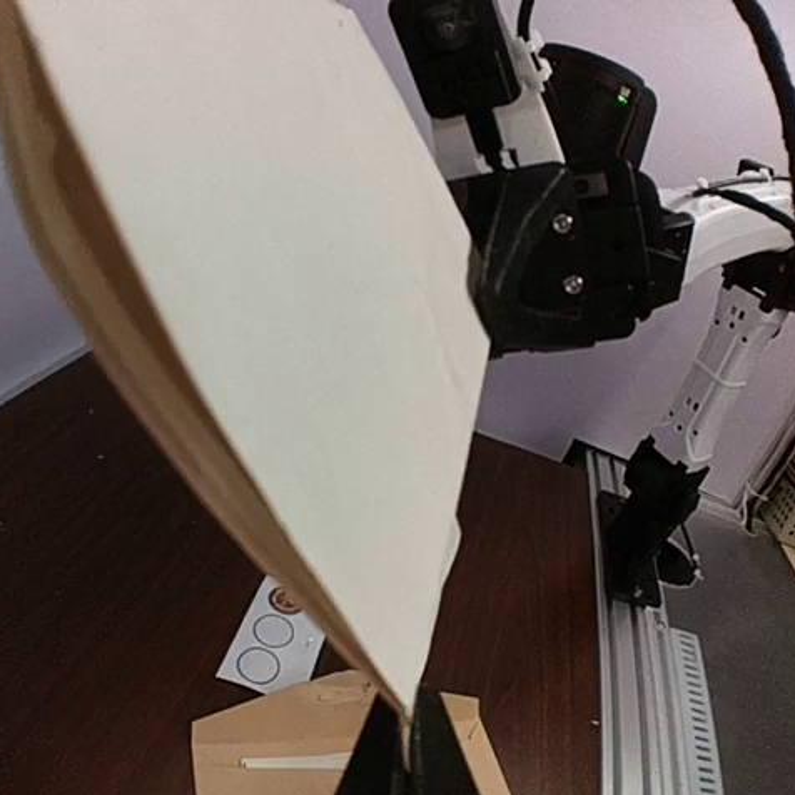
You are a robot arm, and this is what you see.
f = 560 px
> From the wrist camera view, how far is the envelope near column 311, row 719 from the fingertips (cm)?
30.6
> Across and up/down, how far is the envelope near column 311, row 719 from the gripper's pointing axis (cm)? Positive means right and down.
-6.6, 24.7
